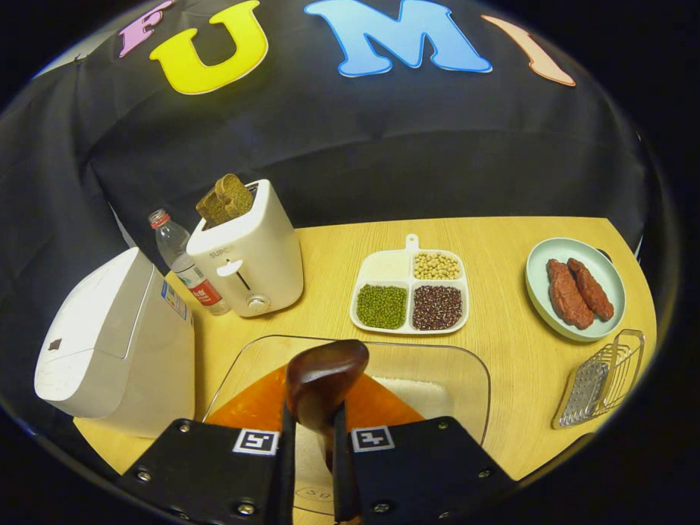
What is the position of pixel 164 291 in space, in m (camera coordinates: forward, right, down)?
(0.256, -0.246, 0.045)

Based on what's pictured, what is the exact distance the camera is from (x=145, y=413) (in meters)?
0.118

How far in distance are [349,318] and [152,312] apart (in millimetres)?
249

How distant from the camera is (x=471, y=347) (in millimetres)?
239

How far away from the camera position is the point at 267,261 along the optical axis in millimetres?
300

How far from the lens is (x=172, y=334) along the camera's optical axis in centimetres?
23.1

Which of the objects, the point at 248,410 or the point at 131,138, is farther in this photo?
the point at 131,138

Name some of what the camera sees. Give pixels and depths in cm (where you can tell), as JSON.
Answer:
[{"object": "white toaster", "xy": [249, 251], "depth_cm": 27.7}, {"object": "clear glass dish", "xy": [472, 365]}, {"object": "wooden table", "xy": [507, 342], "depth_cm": 23.1}, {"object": "rice cooker", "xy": [113, 339], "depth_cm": 12.9}, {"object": "dark wooden spoon", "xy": [325, 371], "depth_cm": 7.9}, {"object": "water bottle", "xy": [179, 257]}]

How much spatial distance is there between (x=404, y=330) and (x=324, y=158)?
42.3 cm

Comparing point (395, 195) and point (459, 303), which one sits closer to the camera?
point (459, 303)

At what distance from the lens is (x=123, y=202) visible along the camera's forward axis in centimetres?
50.4

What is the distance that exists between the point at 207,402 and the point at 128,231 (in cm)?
75.6

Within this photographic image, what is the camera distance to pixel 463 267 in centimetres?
32.0

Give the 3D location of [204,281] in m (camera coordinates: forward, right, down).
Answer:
(0.316, -0.216, 0.032)

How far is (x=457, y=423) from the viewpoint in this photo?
2.63 inches

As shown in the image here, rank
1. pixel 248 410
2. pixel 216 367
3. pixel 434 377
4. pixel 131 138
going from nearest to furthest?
1. pixel 248 410
2. pixel 434 377
3. pixel 216 367
4. pixel 131 138

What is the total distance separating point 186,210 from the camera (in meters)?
0.566

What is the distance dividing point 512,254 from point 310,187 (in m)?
0.445
